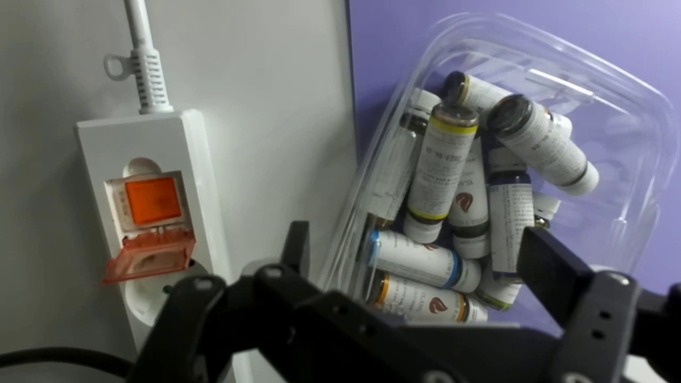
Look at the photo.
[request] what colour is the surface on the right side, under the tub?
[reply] purple
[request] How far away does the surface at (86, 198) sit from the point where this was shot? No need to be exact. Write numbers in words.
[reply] twenty-one centimetres
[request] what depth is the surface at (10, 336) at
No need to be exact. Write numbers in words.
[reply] twenty-two centimetres
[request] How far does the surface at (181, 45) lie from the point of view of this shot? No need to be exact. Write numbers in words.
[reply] twenty centimetres
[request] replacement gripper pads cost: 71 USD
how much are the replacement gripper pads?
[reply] 71 USD
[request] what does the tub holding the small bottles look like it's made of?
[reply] It looks like thin clear plastic.
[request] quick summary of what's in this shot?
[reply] A gripper's black fingers reach in over a clear tub of small labelled bottles, with a white power strip with an orange switch off to the left.
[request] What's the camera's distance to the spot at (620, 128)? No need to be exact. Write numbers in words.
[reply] twenty-six centimetres
